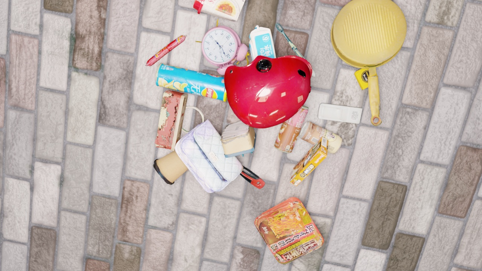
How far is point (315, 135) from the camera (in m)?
1.001
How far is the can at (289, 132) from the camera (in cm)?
103.0
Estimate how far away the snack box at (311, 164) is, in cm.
100.8
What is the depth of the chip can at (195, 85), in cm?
101.4
